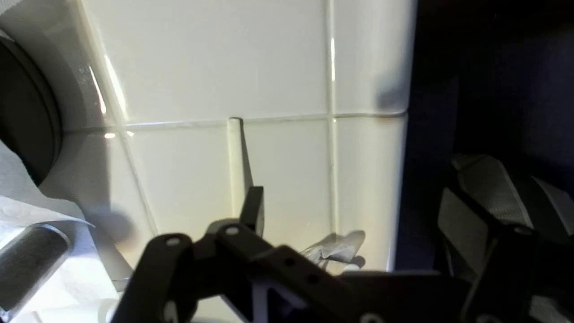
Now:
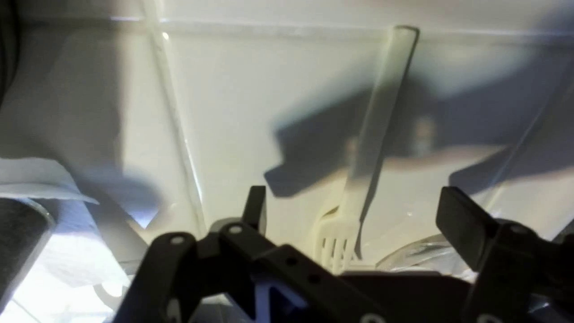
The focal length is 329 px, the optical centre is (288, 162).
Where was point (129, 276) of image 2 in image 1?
[119, 293]
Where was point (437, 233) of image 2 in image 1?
[312, 243]
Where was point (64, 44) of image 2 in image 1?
[81, 140]
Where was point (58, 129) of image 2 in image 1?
[77, 184]
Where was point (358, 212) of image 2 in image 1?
hidden
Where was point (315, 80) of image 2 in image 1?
[200, 147]
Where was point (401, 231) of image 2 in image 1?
[287, 242]
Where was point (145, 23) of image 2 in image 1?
[116, 127]
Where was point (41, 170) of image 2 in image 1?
[65, 207]
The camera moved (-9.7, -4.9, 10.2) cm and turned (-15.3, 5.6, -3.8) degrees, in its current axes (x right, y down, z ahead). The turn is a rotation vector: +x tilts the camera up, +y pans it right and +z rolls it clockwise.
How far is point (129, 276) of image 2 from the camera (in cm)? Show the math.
In image 1: (119, 293)
Lens distortion: small
With the camera's turn undone = (119, 293) rotated by (15.3, -5.6, 3.8) degrees = (83, 191)
Parallax in y = 191 - 276 = -85 px
Pixels from centre = 191 - 162 = 29 px
Depth = (focal length × move down - pixels from centre × move ahead) / parallax = (329 × (-4.9) - 29 × 10.2) / (-85) = (-1612.1 - 295.8) / (-85) = -1907.9 / (-85) = 22.4 cm
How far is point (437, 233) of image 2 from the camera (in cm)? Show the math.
In image 1: (312, 243)
Lens distortion: small
With the camera's turn undone = (312, 243) rotated by (15.3, -5.6, 3.8) degrees = (277, 154)
Parallax in x = 277 - 437 = -160 px
Pixels from centre = 277 - 288 = -11 px
Depth = (focal length × move right - pixels from centre × move ahead) / parallax = (329 × (-9.7) - (-11) × 10.2) / (-160) = (-3191.3 - (-112.2)) / (-160) = -3079.1 / (-160) = 19.2 cm
